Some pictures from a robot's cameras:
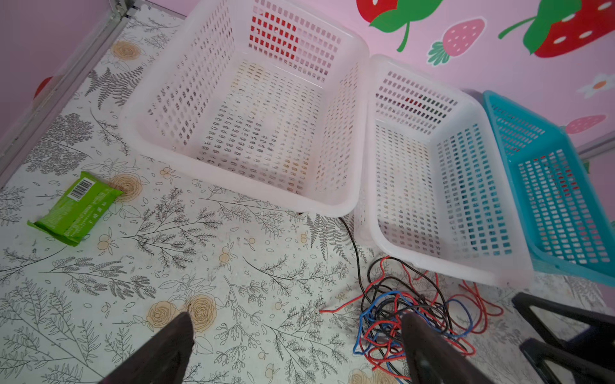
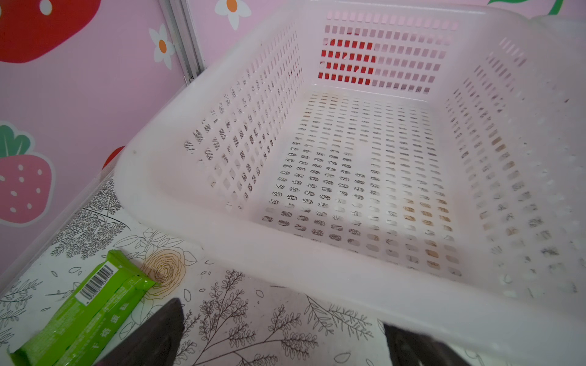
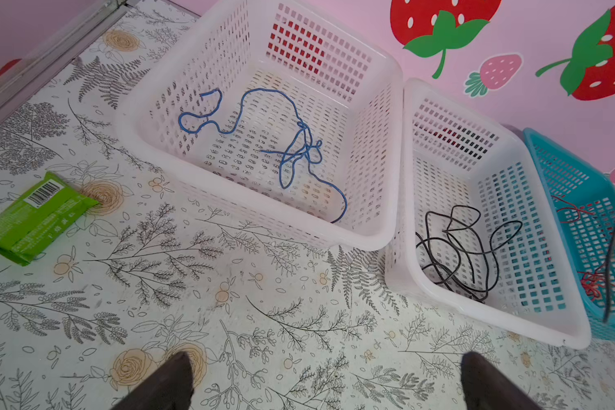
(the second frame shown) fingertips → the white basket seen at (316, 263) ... 4.1 centimeters
